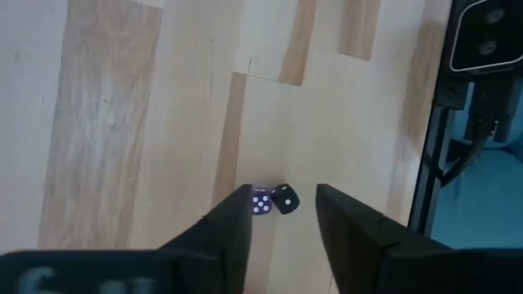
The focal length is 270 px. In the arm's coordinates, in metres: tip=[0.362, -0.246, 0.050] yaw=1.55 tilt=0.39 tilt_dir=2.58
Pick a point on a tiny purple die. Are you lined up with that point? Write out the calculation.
Tiny purple die: at (262, 202)
Going straight down, the gripper lands at: (261, 178)
Gap right in the image ≈ -0.002 m
Gap up in the image ≈ -0.013 m
Image right, in the arm's axes = (cos(yaw), sin(yaw)) = (cos(1.55), sin(1.55)) = (0.021, 1.000)
Image up, in the arm's axes = (-sin(yaw), cos(yaw)) = (-1.000, 0.021)
Move = gap right × image right + gap up × image up = -0.002 × (0.021, 1.000) + (-0.013) × (-1.000, 0.021) = (0.013, -0.002) m
New position = tip + move = (0.362, -0.246) + (0.013, -0.002) = (0.375, -0.248) m
Length of the move = √(0.013² + (-0.002)²) = 0.013 m
Lined up (within 0.02 m)? 0.013 < 0.02, so yes
